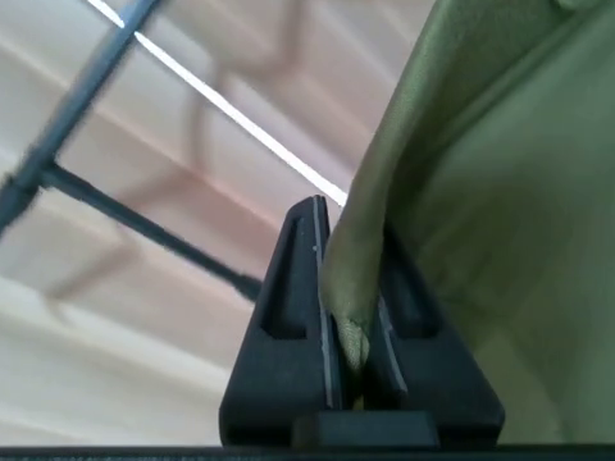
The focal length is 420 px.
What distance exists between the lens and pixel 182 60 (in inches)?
20.31

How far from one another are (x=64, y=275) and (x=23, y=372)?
0.640 ft

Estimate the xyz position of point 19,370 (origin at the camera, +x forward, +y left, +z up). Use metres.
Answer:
(0.663, 0.461, -0.224)

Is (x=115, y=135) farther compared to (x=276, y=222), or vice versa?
(x=276, y=222)

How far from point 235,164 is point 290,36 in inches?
7.65

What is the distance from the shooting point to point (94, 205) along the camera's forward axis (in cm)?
42.1

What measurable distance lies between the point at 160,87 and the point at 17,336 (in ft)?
1.484

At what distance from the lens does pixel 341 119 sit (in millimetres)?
642

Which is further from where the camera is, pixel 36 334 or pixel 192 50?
pixel 36 334

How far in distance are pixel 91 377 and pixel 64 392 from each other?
1.83 inches

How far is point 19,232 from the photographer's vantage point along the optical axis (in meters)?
0.576

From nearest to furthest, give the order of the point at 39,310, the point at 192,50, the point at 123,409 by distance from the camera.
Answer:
the point at 192,50, the point at 39,310, the point at 123,409

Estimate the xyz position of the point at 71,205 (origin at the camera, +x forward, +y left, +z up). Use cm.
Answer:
(60.9, 34.6, 3.7)

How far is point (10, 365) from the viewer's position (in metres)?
0.655

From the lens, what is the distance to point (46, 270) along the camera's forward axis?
600 mm

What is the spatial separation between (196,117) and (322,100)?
0.185 metres

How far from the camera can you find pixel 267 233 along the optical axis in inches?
28.67

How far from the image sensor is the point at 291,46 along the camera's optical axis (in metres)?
0.581

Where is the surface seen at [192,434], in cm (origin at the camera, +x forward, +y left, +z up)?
(84.5, 23.3, -41.3)

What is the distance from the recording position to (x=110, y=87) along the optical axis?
53.4 centimetres

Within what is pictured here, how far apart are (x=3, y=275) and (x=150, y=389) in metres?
0.337

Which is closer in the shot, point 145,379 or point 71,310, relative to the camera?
point 71,310

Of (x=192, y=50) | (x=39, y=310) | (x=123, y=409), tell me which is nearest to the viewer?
(x=192, y=50)
